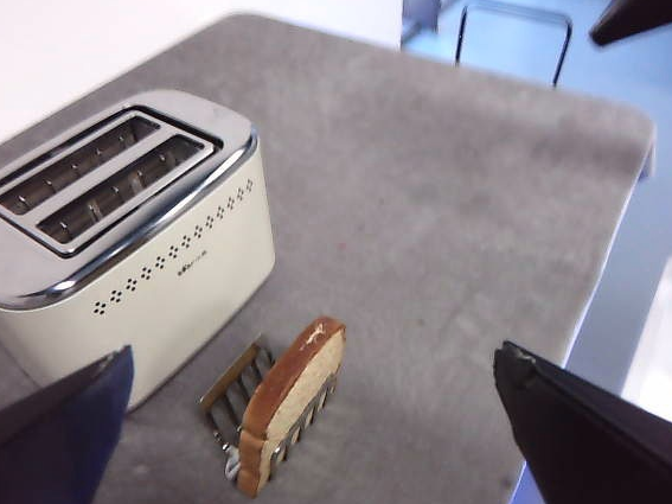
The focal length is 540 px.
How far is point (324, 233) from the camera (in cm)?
62.7
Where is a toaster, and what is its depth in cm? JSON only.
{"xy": [125, 234], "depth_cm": 37.5}
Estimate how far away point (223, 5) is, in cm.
102.4
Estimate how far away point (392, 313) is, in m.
0.545
